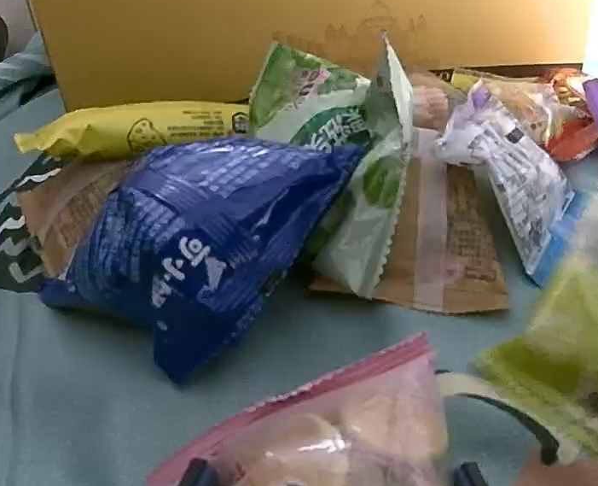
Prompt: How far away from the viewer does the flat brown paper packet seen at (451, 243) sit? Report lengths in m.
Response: 0.174 meters.

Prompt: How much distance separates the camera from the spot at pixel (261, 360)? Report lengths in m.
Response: 0.156 meters.

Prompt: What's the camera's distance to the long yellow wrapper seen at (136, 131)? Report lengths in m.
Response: 0.212 meters.

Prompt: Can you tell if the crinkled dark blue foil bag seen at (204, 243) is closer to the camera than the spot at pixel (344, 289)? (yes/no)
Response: Yes.

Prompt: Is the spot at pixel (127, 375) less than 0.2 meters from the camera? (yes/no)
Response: Yes.

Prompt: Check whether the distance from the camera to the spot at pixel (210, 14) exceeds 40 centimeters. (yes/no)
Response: No.

